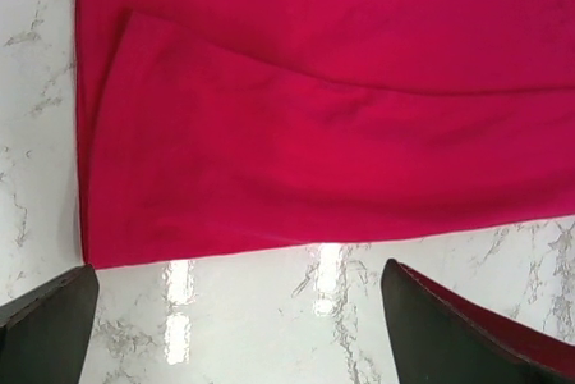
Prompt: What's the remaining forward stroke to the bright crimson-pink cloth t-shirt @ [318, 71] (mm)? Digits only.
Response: 189

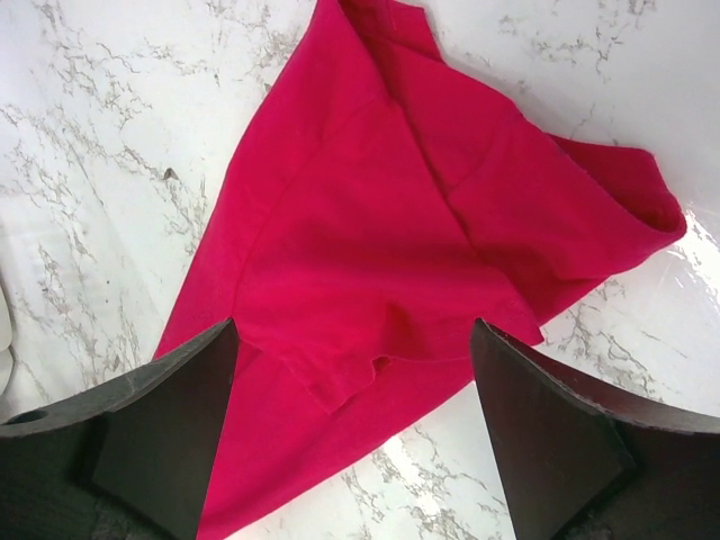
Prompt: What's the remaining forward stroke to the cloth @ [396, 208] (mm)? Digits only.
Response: 115

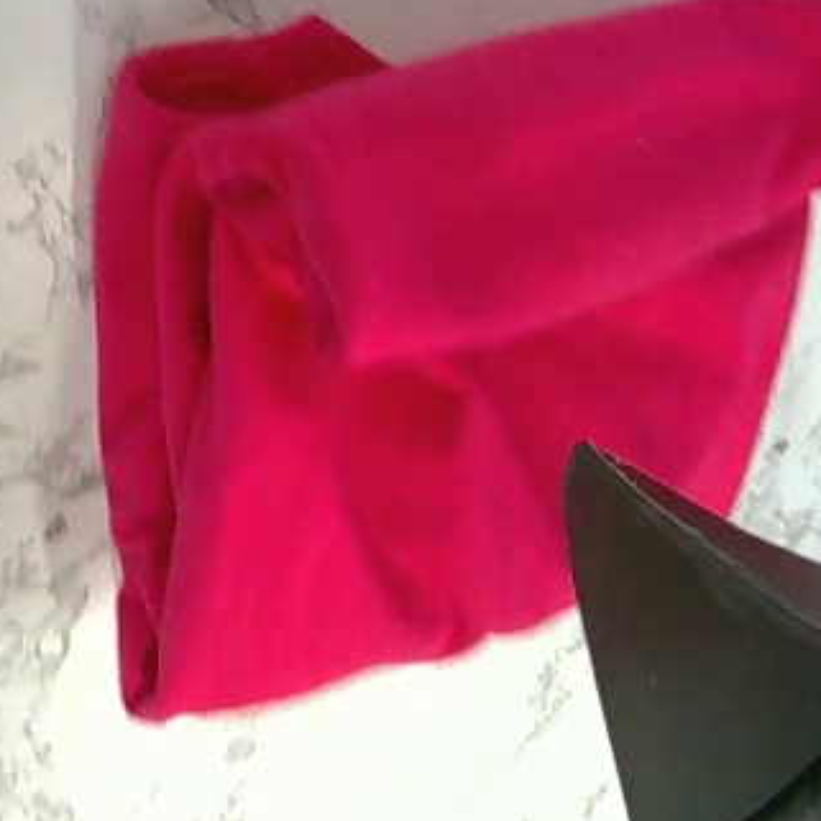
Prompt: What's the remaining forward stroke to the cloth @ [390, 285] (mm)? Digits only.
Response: 58

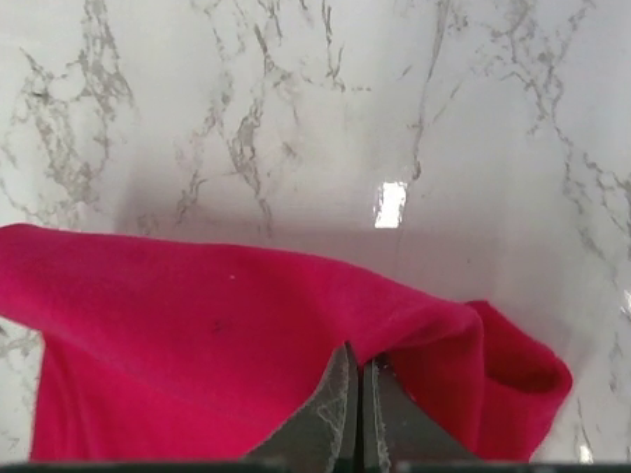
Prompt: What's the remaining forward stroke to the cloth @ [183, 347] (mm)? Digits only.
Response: 14

